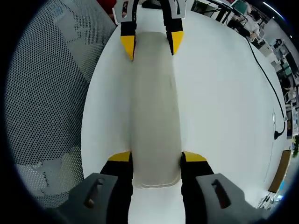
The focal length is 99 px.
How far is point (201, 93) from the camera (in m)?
0.150
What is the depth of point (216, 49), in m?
0.184
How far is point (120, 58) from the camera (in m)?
0.157
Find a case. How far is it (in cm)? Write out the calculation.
Location: (155, 107)
Edge pixels: (131, 110), (178, 110)
Apparent span = 178 - 131 = 47 px
True span ~ 5.4 cm
Depth = focal length * true span / apparent span = 99 * 5.4 / 47 = 11.4 cm
